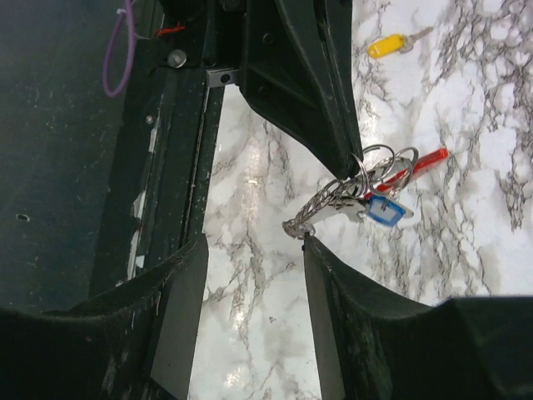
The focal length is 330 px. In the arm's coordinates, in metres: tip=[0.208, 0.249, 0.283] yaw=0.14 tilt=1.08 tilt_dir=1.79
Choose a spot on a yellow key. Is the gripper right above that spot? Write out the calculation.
Yellow key: pixel (389, 45)
Spot straight below the gripper: (296, 260)
Offset right in the image: about 0.134 m
Offset up in the image: about 0.281 m
Image right, in the arm's axes = (cos(yaw), sin(yaw)) = (cos(0.14), sin(0.14)) = (0.990, 0.140)
Image up, in the arm's axes = (-sin(yaw), cos(yaw)) = (-0.140, 0.990)
Move = offset right * image right + offset up * image up = 0.134 * (0.990, 0.140) + 0.281 * (-0.140, 0.990) = (0.093, 0.297) m
New position = tip + move = (0.208, 0.249) + (0.093, 0.297) = (0.301, 0.546) m
Length of the move = sqrt(0.093^2 + 0.297^2) = 0.311 m
Lined up (within 0.02 m)? 0.311 >= 0.02, so no
